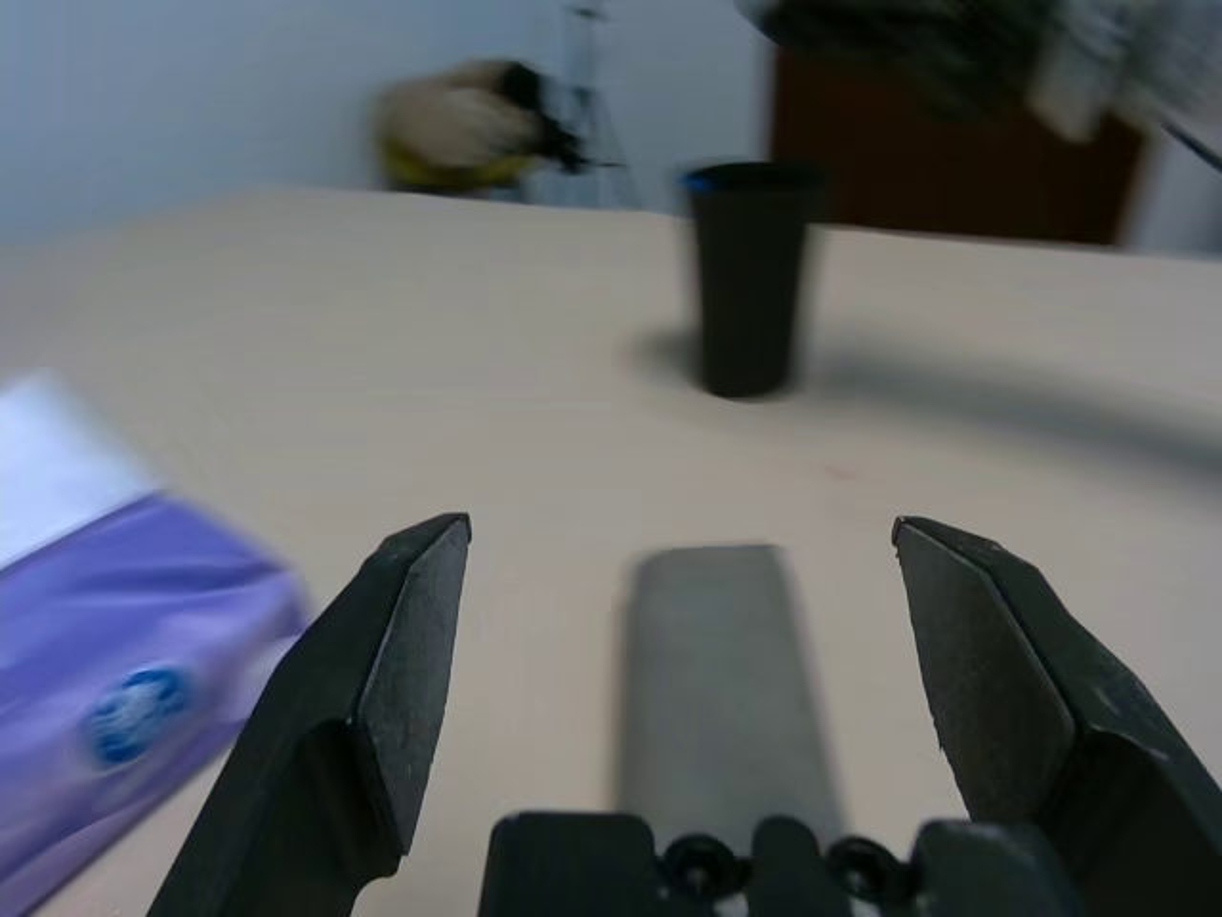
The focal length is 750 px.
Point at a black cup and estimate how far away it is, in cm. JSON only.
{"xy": [753, 209], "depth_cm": 34.8}
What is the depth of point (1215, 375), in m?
0.395
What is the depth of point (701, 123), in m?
2.225
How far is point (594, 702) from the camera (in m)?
0.241
